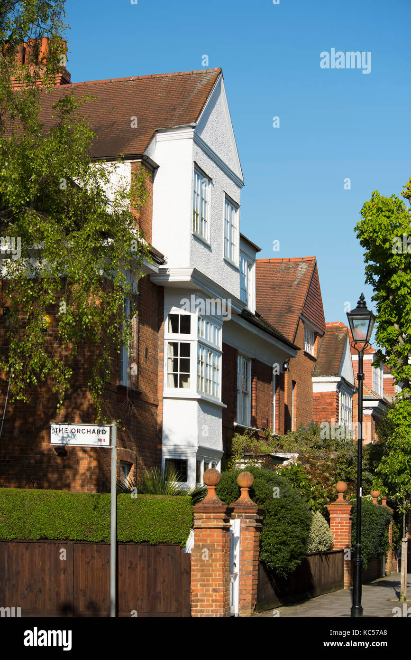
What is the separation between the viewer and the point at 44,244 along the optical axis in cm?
1217

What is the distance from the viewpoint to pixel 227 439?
2178 cm

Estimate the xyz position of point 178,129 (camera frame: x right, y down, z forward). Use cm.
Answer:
(-62, -459, 1864)

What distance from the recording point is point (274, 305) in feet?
105

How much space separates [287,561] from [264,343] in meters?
11.5

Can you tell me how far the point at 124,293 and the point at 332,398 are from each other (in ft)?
69.0

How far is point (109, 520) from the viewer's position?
12.3 metres

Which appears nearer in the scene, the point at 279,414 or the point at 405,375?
the point at 405,375

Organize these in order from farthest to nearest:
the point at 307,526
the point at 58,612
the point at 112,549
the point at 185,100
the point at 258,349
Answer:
the point at 258,349 → the point at 185,100 → the point at 307,526 → the point at 58,612 → the point at 112,549

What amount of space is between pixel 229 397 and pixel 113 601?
12.9 meters

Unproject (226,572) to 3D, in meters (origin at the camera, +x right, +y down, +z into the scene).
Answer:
(0.33, 3.74, 12.54)

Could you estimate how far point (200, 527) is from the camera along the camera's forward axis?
1234 centimetres

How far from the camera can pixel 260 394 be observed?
83.6ft

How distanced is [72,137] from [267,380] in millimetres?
15035

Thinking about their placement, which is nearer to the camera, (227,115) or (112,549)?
(112,549)

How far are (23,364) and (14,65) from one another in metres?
4.92

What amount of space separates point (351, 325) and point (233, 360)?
778 cm

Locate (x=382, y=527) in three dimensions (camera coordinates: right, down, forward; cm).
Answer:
(522, 580, 2388)

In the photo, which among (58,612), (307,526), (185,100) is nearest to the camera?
(58,612)

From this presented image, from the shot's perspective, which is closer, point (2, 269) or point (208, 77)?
point (2, 269)

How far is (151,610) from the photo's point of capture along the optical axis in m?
12.4

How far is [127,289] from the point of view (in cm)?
1286

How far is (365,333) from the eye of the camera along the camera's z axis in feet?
51.0
